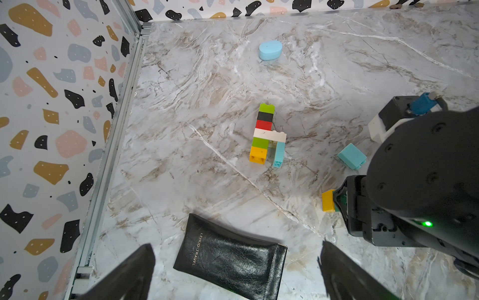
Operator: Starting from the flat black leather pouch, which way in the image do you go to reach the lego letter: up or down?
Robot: up
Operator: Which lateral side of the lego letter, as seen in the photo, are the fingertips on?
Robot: left
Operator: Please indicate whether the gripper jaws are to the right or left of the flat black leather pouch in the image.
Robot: right
